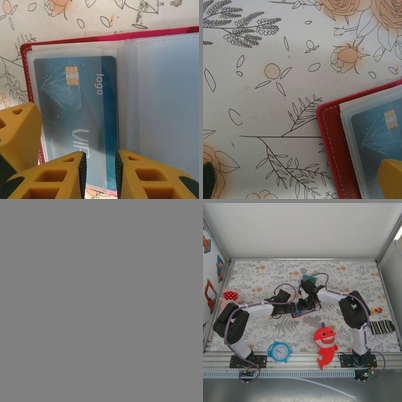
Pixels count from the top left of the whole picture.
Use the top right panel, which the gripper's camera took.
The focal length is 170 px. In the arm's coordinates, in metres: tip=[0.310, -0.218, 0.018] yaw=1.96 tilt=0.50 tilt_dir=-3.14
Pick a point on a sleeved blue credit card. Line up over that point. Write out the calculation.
Sleeved blue credit card: at (389, 131)
Where the gripper would land: (291, 163)
Error right in the picture ≈ 0.061 m
Error up in the picture ≈ 0.017 m
Picture right, in the arm's axes = (cos(yaw), sin(yaw)) = (cos(1.96), sin(1.96)) = (-0.379, 0.925)
Picture up, in the arm's axes = (-sin(yaw), cos(yaw)) = (-0.925, -0.379)
Move = error right × picture right + error up × picture up = 0.061 × (-0.379, 0.925) + 0.017 × (-0.925, -0.379) = (-0.039, 0.050) m
Goal = tip + move = (0.310, -0.218) + (-0.039, 0.050) = (0.271, -0.168) m
Distance to move = √((-0.039)² + 0.050²) = 0.063 m
Lined up already (within 0.02 m)? 0.063 ≥ 0.02, so no
